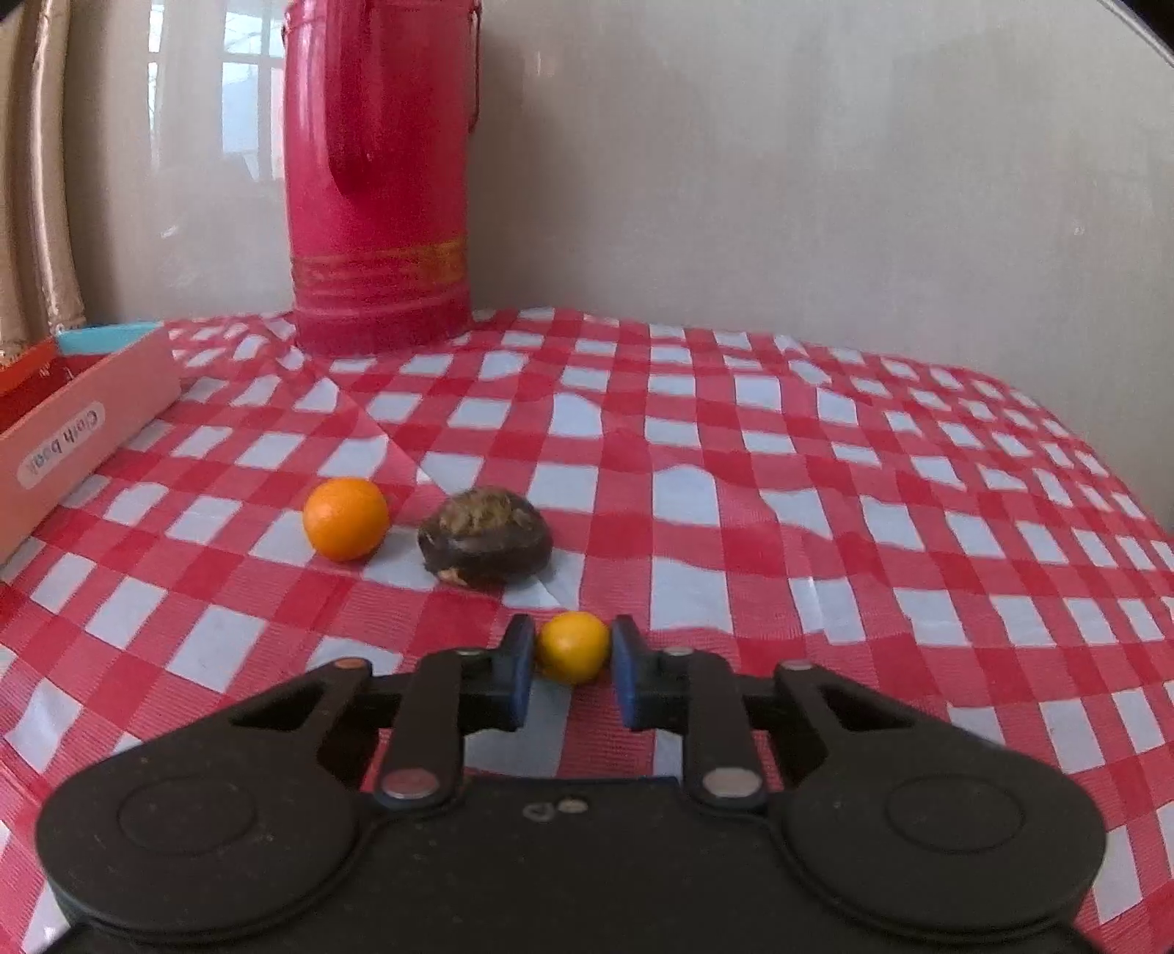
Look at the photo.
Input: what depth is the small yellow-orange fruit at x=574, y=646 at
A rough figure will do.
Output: I'd say 14 cm.
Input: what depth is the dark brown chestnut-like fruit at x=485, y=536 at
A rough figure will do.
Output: I'd say 18 cm.
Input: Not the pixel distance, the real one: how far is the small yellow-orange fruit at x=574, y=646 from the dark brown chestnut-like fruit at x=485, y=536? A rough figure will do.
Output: The distance is about 6 cm.
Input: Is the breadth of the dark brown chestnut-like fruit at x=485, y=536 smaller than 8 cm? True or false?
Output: true
